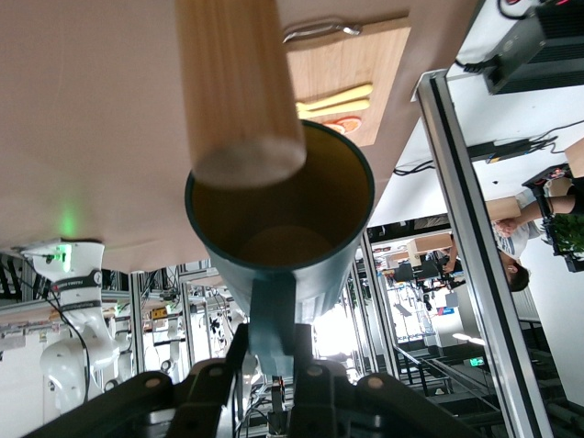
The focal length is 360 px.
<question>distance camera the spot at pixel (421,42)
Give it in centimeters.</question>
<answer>48.7</answer>
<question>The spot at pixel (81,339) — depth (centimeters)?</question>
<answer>102.2</answer>
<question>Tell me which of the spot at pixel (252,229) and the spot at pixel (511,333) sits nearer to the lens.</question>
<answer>spot at pixel (252,229)</answer>
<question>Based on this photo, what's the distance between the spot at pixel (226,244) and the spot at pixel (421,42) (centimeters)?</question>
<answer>43.9</answer>
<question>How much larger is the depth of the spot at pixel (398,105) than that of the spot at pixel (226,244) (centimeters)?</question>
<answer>43.3</answer>
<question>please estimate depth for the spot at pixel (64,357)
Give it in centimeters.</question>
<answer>97.2</answer>
